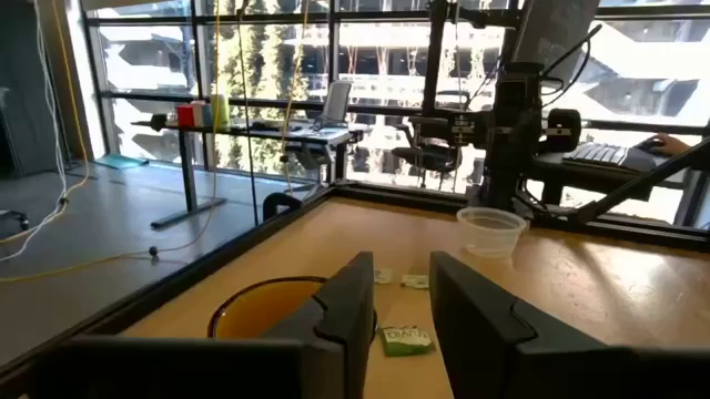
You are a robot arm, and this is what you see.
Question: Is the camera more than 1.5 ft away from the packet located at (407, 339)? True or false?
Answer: false

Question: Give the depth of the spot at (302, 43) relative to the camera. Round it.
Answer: approx. 11 ft

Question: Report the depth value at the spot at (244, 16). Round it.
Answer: approx. 11 ft

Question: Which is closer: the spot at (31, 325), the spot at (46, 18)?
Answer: the spot at (31, 325)

